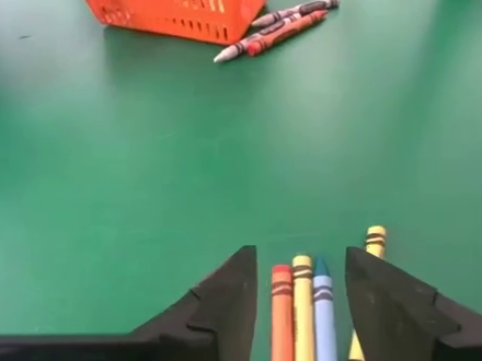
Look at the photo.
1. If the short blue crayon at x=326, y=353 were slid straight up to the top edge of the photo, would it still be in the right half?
yes
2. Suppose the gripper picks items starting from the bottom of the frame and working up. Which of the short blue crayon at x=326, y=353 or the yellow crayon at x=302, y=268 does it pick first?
the short blue crayon
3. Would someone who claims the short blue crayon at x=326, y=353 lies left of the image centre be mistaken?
yes
